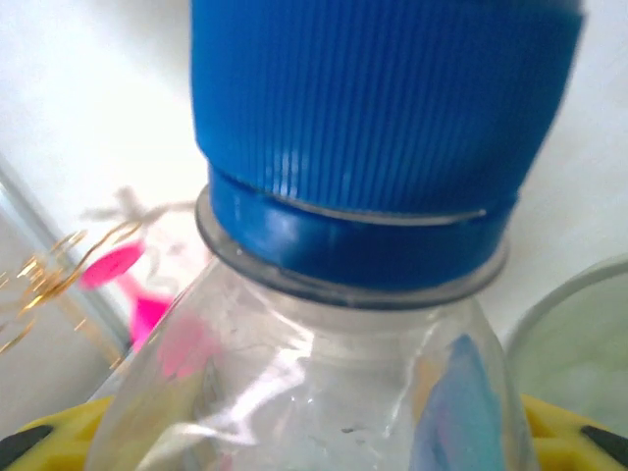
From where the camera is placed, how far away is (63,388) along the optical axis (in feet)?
2.481

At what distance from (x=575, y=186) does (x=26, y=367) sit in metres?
0.882

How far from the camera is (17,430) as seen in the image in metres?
0.685

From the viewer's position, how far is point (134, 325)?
0.463 meters

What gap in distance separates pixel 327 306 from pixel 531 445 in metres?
0.108

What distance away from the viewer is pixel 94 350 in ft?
2.678

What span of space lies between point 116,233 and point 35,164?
15.6 cm

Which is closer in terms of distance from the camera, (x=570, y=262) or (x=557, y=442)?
(x=557, y=442)

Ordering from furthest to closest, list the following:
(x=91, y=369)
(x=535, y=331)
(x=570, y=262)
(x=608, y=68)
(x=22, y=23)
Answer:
(x=91, y=369) > (x=22, y=23) > (x=570, y=262) > (x=608, y=68) > (x=535, y=331)

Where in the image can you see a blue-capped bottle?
(373,147)

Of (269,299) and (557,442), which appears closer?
(557,442)

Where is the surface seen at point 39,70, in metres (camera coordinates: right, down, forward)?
(-0.330, -0.203, 0.460)

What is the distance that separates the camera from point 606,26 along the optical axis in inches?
9.59

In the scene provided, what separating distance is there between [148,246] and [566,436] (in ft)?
2.066

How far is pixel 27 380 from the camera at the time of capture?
2.303ft

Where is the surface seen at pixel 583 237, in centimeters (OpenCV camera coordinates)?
(23.6, -0.1, 33.5)

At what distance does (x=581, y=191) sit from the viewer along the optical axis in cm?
31.2

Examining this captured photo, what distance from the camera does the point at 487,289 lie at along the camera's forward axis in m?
0.405
